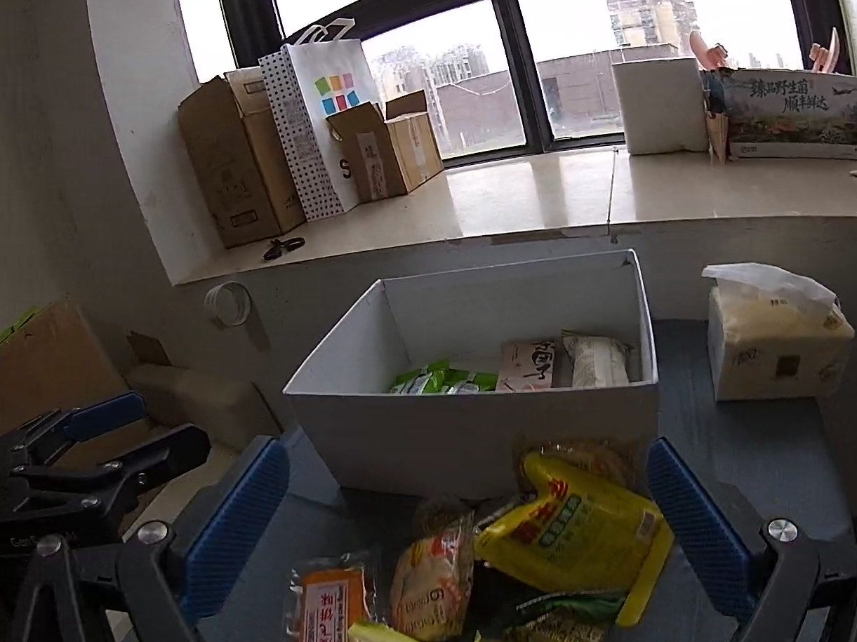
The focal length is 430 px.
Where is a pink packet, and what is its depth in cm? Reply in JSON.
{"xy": [531, 365], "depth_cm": 43.8}
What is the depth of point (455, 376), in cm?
47.8
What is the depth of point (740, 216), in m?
0.392
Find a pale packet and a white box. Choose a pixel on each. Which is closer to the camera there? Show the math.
Pale packet: at (596, 360), depth ≈ 37.8 cm
White box: at (472, 427), depth ≈ 28.8 cm
Compare the depths: 28.8 < 37.8
Closer to the camera: white box
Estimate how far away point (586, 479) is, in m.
0.251
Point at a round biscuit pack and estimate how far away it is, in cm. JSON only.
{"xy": [433, 578], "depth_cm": 22.6}
